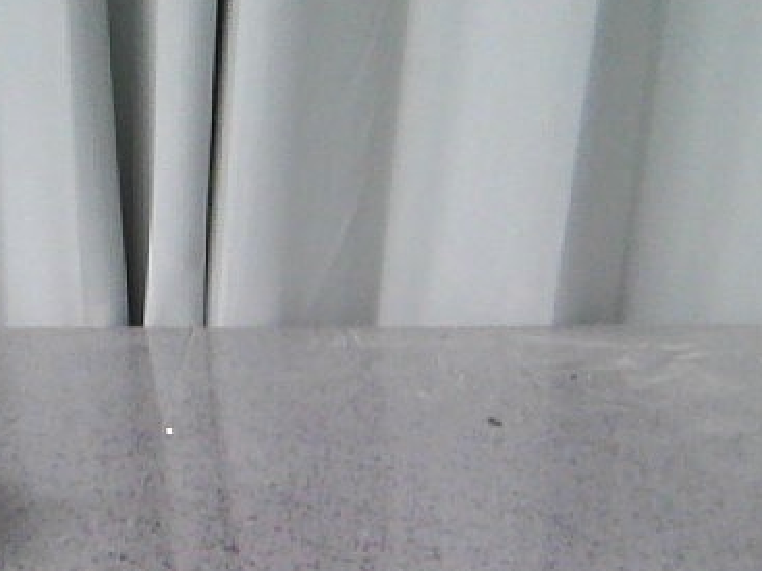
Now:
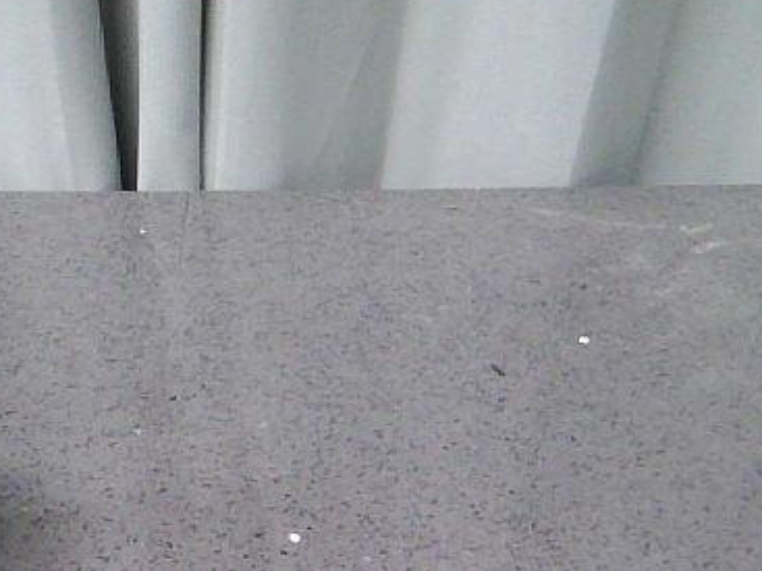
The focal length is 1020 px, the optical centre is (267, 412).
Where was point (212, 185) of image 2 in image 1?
[215, 320]
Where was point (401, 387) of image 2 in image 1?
[398, 431]
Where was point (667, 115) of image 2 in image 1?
[638, 266]
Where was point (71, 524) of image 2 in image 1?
[56, 510]
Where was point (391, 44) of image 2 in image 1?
[379, 199]
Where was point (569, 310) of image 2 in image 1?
[562, 389]
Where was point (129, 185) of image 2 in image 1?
[136, 322]
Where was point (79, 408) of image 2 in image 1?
[73, 442]
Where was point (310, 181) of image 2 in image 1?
[307, 323]
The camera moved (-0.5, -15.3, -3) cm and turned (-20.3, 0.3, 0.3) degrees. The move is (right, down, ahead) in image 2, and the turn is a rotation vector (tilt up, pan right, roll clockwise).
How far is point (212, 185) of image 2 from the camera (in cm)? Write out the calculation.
Match in image 1: (215, 320)
Lens distortion: small
Without the rotation = (215, 320) rotated by (20.3, -0.3, -0.3) degrees = (202, -73)
Shift in y = -73 − 185 = -258 px
Pixels from centre = -73 − 412 = -485 px
Depth = (focal length × move down − pixels from centre × move ahead) / shift = (1020 × (-15.3) − (-485) × (-3)) / (-258) = (-15606 − 1455) / (-258) = -17061 / (-258) = 66.1 cm
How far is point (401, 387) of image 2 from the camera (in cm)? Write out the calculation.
Match in image 1: (398, 431)
Lens distortion: small
Without the rotation = (398, 431) rotated by (20.3, -0.3, -0.3) degrees = (399, 56)
Shift in y = 56 − 387 = -331 px
Pixels from centre = 56 − 412 = -356 px
Depth = (focal length × move down − pixels from centre × move ahead) / shift = (1020 × (-15.3) − (-356) × (-3)) / (-331) = (-15606 − 1068) / (-331) = -16674 / (-331) = 50.4 cm
